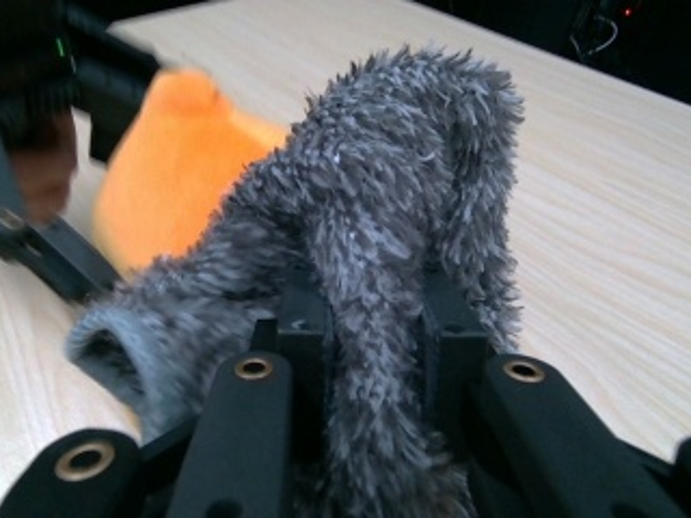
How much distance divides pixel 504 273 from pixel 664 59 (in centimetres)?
177.0

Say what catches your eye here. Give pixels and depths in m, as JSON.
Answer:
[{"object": "grey fuzzy cloth", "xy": [398, 184], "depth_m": 0.086}, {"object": "orange plush toy", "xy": [169, 162], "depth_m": 0.131}]

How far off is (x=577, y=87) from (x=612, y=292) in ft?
0.90

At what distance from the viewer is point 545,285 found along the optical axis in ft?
0.90

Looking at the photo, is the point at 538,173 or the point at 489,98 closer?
the point at 489,98

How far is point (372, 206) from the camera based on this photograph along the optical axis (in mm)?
85

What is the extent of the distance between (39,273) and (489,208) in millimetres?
137

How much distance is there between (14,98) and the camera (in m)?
0.16

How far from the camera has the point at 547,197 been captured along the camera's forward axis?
33.2 cm

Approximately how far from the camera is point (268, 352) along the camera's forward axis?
0.07 m

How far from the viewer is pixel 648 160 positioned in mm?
376

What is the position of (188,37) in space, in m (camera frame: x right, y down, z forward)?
(-0.169, -0.239, 0.493)

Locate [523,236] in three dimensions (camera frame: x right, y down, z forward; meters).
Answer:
(0.111, -0.014, 0.301)

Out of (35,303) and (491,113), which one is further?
(35,303)

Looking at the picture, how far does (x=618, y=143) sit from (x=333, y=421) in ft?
1.31

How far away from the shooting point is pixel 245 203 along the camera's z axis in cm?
9.3

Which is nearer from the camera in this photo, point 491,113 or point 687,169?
point 491,113

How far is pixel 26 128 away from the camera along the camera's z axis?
0.18m
